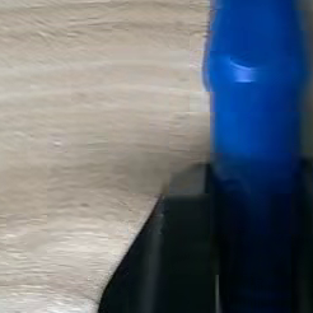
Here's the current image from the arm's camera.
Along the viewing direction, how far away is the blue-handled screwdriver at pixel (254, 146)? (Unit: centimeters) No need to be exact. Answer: Looks like 9 cm.
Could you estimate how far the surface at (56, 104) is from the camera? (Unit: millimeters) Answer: Estimated at 118 mm.
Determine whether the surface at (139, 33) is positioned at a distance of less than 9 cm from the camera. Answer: no
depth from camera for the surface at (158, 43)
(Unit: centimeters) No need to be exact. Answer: 12 cm, roughly.
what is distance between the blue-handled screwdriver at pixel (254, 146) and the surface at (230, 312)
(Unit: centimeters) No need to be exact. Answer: Around 3 cm.
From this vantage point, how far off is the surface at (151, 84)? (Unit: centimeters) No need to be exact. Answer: Roughly 11 cm.
